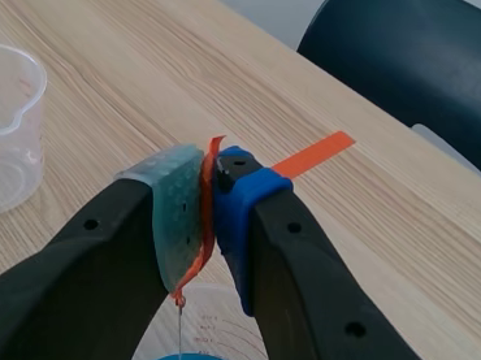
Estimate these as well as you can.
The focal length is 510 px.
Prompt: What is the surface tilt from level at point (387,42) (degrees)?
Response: 61

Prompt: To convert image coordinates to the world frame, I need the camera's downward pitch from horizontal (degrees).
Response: 45

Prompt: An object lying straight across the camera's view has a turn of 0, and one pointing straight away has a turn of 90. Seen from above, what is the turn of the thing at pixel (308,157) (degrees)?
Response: 41

